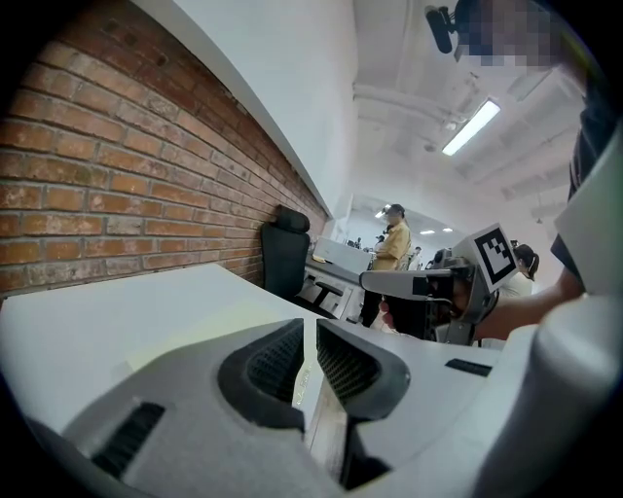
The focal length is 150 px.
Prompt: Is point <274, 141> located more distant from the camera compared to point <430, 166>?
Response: No.

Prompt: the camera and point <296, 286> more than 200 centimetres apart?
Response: No.

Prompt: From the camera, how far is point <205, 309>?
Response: 34.0 centimetres.

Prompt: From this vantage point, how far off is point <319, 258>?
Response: 162.9 centimetres.

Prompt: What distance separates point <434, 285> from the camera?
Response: 12.6 centimetres.

